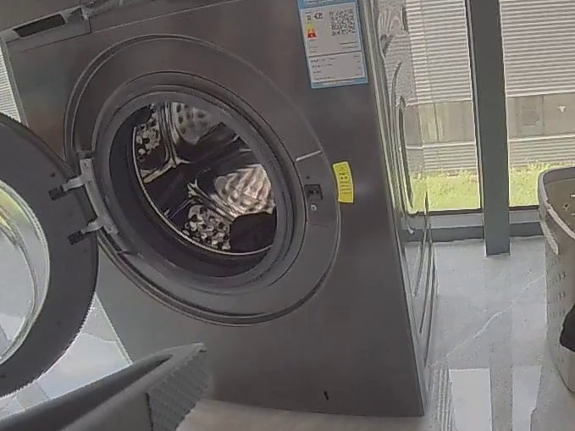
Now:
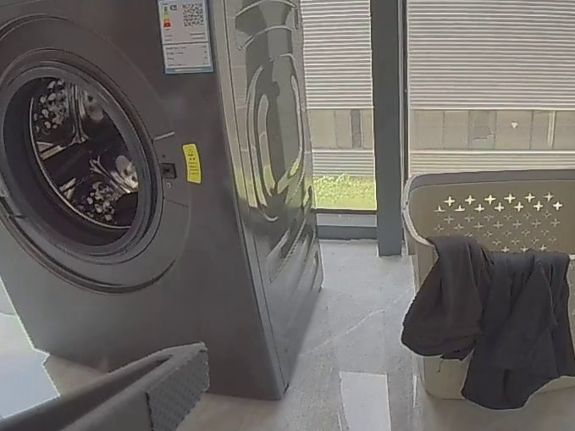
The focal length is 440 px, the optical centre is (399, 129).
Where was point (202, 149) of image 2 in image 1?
[355, 165]
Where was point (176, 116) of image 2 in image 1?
[324, 132]
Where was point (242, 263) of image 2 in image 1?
[397, 279]
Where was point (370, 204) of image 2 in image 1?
[470, 203]
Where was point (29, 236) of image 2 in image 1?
[143, 274]
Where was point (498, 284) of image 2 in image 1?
out of view
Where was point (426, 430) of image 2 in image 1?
out of view
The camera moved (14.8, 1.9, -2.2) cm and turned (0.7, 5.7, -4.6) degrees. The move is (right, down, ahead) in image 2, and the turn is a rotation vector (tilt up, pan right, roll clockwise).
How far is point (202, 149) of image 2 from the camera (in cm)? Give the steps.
Match in image 1: (355, 165)
Lens distortion: too large to triangulate
Estimated depth ≈ 54.6 cm
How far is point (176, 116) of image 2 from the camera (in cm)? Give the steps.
Match in image 1: (324, 132)
Lens distortion: too large to triangulate
Estimated depth ≈ 53.4 cm
